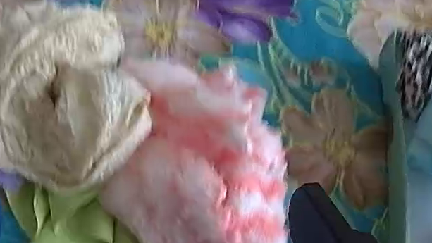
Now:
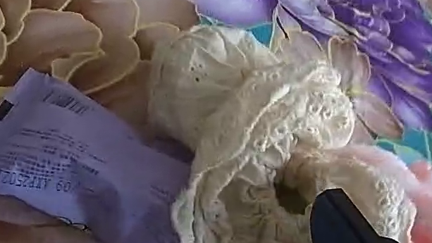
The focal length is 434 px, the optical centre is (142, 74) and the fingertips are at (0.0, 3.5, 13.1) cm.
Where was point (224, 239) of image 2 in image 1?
[23, 142]
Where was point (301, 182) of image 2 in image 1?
[58, 91]
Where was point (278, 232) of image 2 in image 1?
[48, 128]
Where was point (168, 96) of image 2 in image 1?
out of view
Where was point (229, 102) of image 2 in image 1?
[3, 50]
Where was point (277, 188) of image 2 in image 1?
[54, 101]
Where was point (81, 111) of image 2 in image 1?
out of view
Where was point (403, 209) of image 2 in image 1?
[124, 96]
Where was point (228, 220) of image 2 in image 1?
[23, 128]
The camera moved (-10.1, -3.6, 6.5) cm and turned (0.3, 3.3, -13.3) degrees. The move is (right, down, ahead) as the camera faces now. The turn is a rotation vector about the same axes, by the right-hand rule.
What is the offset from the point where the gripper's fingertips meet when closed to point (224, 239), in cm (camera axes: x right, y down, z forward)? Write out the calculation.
Match in image 1: (23, 142)
Lens distortion: large, but it mostly cancels out here
Without the rotation = (23, 142) rotated by (-0.3, -3.3, 13.3) degrees = (-17, 113)
Disparity in x = -17 - 224 = -241 px
Pixels from centre = -17 - 142 = -159 px
Depth = (focal length * move right - pixels from centre * move ahead) / disparity = (434 * (-10.1) - (-159) * 6.5) / (-241) = (-4383.4 - (-1033.5)) / (-241) = -3349.9 / (-241) = 13.9 cm
Right of the camera ~ 2.8 cm
Down from the camera ~ 5.7 cm
From the fingertips = (right, down, depth) - fingertips = (2.8, 5.7, 13.9) - (0.0, 3.5, 13.1) = (2.8, 2.2, 0.8) cm
Between the fingers? no
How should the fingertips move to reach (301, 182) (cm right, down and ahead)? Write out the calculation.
Match in image 1: (58, 91)
Lens distortion: large, but it mostly cancels out here
Without the rotation = (58, 91) rotated by (-0.3, -3.3, 13.3) degrees = (30, 71)
Disparity in x = 30 - 301 = -271 px
Pixels from centre = 30 - 142 = -112 px
Depth = (focal length * move right - pixels from centre * move ahead) / disparity = (434 * (-10.1) - (-112) * 6.5) / (-271) = (-4383.4 - (-728)) / (-271) = -3655.4 / (-271) = 13.5 cm
Right of the camera ~ 5.3 cm
Down from the camera ~ 3.6 cm
From the fingertips = (right, down, depth) - fingertips = (5.3, 3.6, 13.5) - (0.0, 3.5, 13.1) = (5.3, 0.1, 0.4) cm
Between the fingers? no
